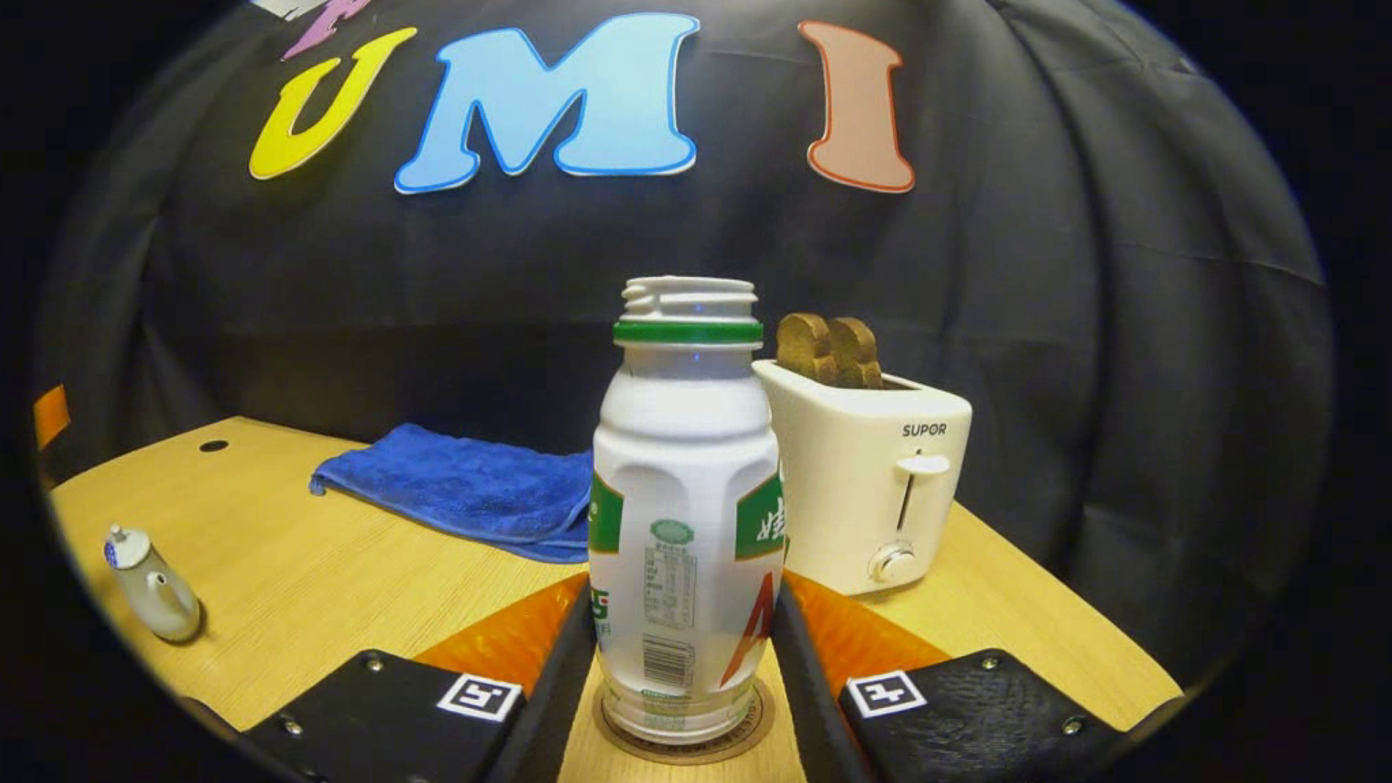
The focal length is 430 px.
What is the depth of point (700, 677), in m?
0.100
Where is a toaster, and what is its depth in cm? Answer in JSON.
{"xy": [874, 442], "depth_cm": 21.8}
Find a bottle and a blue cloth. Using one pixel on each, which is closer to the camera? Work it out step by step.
Bottle: pixel (686, 513), depth ≈ 8.9 cm
Blue cloth: pixel (498, 493), depth ≈ 35.2 cm
Comparison: 8.9 < 35.2
Closer: bottle
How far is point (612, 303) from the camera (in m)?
0.426
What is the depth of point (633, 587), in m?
0.096
